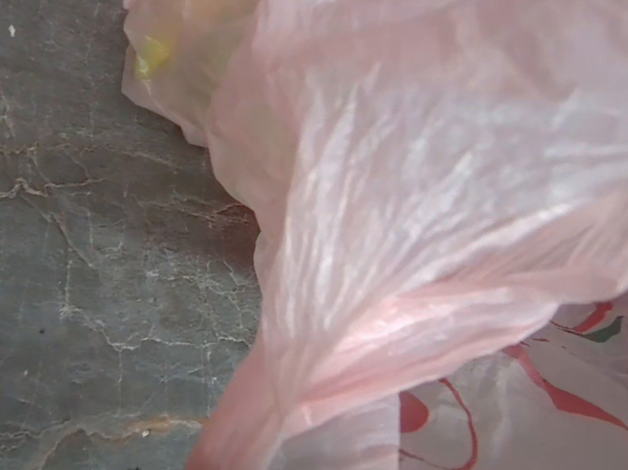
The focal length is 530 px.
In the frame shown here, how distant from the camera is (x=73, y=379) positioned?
0.643 feet

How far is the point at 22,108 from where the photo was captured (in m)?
0.211

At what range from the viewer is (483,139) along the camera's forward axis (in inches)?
3.14

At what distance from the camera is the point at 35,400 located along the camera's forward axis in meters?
0.187

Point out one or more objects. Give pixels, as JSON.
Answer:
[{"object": "yellow fruit", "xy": [152, 58]}, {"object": "bag", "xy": [493, 91]}]

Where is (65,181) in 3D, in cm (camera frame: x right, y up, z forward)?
(-10.8, 2.1, 21.3)

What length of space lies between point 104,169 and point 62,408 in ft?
0.316

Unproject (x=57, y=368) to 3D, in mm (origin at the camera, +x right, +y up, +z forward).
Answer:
(-99, -49, 194)

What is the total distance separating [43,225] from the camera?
0.204 meters

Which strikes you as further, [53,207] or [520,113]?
[53,207]

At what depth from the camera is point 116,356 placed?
0.681 ft

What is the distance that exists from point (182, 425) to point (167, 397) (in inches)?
0.46

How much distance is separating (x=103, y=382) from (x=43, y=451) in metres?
0.031

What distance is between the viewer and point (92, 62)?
9.26 inches

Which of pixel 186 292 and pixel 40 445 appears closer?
pixel 40 445

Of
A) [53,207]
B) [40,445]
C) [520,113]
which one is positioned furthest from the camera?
[53,207]

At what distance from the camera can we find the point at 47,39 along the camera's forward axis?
0.226 meters

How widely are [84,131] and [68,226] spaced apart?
44 millimetres
